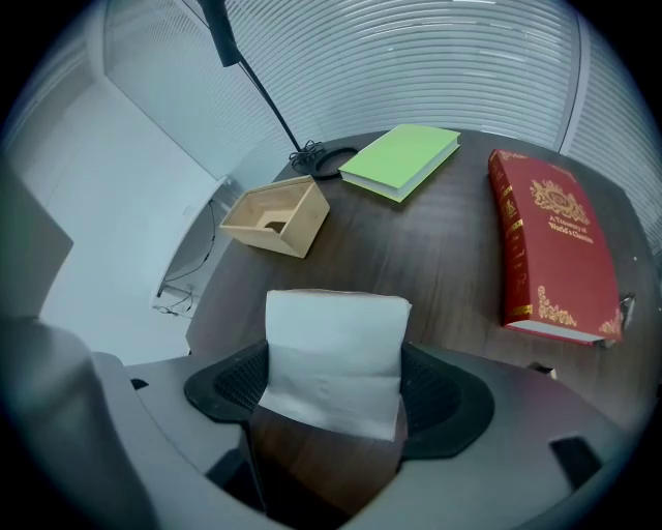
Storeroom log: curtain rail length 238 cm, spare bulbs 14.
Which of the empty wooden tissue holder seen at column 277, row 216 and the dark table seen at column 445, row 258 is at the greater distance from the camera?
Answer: the empty wooden tissue holder
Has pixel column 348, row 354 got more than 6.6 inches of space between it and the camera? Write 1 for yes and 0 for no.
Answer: 0
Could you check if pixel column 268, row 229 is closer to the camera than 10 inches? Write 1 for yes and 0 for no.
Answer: 1
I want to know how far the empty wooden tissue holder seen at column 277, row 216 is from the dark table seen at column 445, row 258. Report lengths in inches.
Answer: 14 inches
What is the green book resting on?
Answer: The green book is on the dark table.
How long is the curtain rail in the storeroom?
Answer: The curtain rail in the storeroom is 238 cm long.
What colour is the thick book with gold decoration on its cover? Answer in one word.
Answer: Red
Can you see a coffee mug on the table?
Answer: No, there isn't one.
